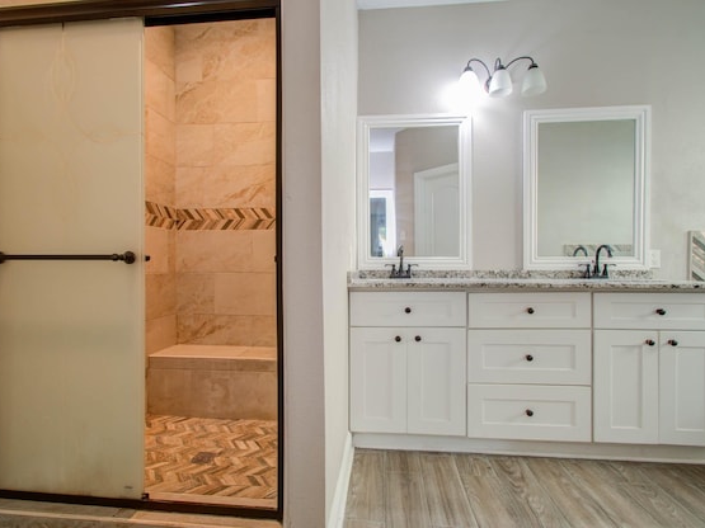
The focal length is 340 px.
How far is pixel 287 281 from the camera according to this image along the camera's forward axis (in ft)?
3.41

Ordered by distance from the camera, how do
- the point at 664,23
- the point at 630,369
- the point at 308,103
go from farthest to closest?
the point at 664,23, the point at 630,369, the point at 308,103

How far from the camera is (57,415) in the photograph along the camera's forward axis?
1.25m

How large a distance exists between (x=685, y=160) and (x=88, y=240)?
3.15 m

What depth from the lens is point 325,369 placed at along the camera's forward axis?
109 cm

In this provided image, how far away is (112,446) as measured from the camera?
4.06 ft

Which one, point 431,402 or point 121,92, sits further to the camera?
point 431,402

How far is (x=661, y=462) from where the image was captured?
1.67m

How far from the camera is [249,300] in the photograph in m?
2.51

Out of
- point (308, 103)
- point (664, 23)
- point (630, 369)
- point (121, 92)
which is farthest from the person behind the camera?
point (664, 23)

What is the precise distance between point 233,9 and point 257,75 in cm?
146

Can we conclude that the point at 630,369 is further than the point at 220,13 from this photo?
Yes

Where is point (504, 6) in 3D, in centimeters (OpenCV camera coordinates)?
(95, -161, 215)

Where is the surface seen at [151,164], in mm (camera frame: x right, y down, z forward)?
(-1352, -670, 2266)

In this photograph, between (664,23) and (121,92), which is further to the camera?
(664,23)

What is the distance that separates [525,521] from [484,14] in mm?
2691

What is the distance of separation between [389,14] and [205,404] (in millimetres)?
2733

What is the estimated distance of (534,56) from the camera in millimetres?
2160

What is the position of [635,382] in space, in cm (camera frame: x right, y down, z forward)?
(135, 57, 165)

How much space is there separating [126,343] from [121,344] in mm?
19

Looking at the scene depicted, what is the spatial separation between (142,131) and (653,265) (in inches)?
110

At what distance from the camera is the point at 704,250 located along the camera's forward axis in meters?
2.07

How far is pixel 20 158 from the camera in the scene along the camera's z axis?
1258mm
